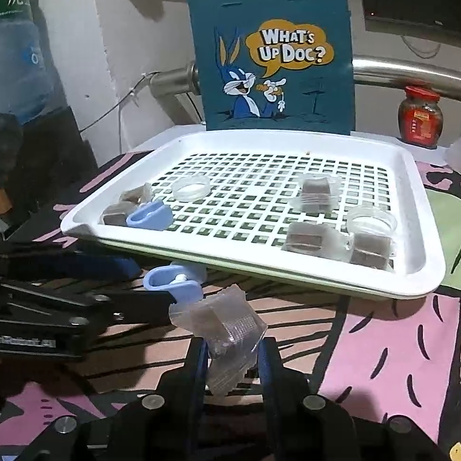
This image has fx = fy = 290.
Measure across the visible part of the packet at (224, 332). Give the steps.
Actual size ≈ 3.8 cm
Opposite edges: (206, 298), (245, 372)
Apparent size = √((245 − 206)² + (372 − 298)²) = 84 px
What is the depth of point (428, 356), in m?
0.14
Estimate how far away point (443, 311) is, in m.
0.16
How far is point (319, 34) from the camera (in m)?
0.32
